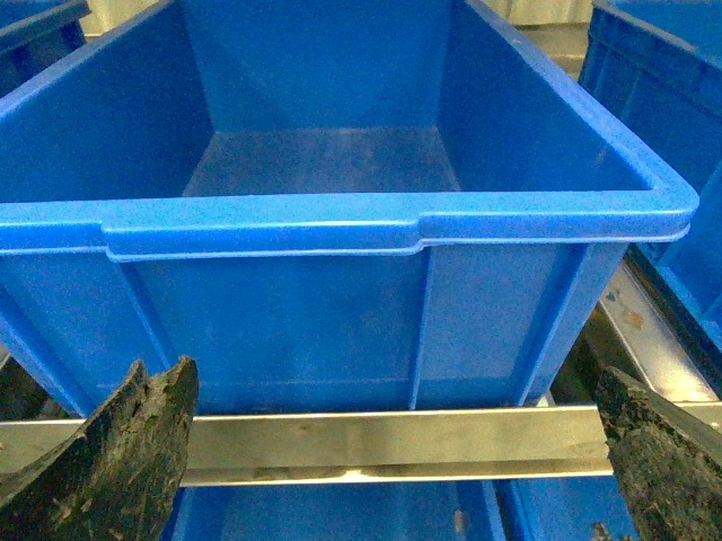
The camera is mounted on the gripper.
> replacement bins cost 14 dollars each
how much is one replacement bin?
one replacement bin costs 14 dollars.
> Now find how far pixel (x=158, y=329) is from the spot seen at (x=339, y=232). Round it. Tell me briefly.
roughly 4 inches
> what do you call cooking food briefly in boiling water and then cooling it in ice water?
blanching
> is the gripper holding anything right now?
no, nothing
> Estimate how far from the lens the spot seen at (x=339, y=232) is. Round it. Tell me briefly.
Approximately 6 inches.
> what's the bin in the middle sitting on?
it's sitting on a metal rack or shelf with a shiny front rail.
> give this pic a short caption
empty blue bin on a metal rack
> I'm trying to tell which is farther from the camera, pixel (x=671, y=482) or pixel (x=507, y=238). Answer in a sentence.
Pixel (x=507, y=238) is farther.
